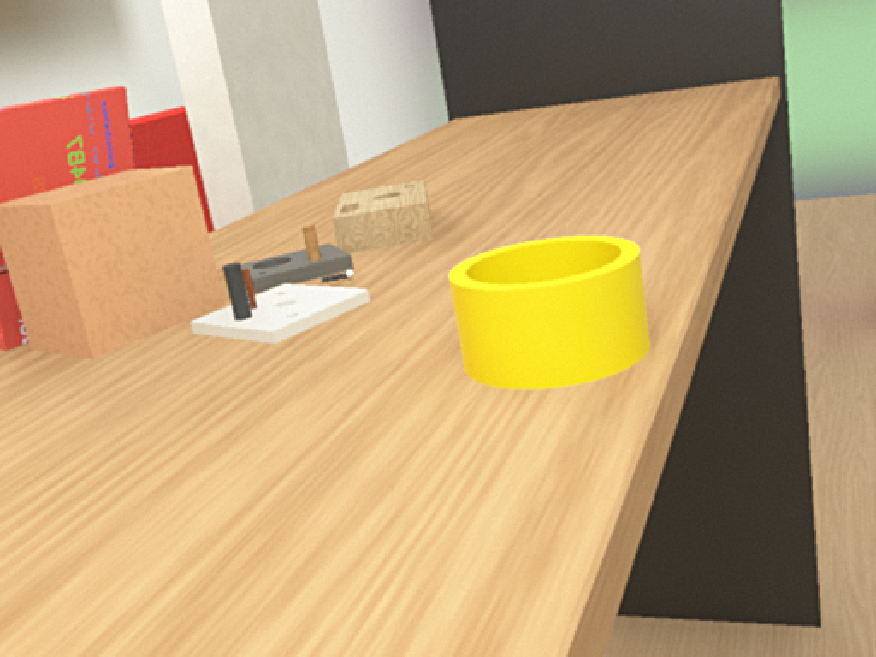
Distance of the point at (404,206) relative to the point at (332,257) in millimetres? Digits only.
85
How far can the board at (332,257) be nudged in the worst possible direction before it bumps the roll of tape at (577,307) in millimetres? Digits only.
240
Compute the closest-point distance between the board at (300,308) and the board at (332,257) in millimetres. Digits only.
27
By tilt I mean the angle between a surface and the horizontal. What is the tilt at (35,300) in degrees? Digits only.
90
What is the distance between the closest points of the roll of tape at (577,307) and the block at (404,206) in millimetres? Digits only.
280
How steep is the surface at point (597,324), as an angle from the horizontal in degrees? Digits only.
90
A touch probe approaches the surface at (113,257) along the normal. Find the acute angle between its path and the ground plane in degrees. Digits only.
0
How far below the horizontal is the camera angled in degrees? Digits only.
17
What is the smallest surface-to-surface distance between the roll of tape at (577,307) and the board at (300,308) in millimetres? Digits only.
136
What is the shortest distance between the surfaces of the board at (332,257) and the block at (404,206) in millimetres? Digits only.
7
